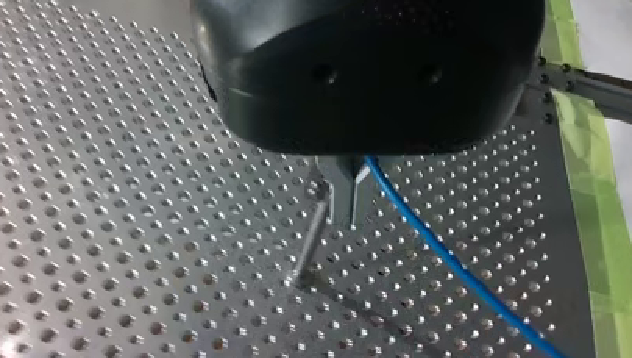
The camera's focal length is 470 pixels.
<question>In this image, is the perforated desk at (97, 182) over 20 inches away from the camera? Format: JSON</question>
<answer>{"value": false}</answer>
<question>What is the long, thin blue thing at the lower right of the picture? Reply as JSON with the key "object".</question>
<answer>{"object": "cable"}</answer>
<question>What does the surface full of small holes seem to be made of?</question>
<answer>It seems to be made of metal.</answer>
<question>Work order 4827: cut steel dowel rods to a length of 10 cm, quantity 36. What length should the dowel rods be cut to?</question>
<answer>10 cm</answer>
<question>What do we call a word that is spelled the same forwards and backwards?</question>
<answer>A word spelled the same forwards and backwards is called a palindrome.</answer>
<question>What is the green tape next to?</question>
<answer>The green tape is next to the dark edge of the perforated surface.</answer>
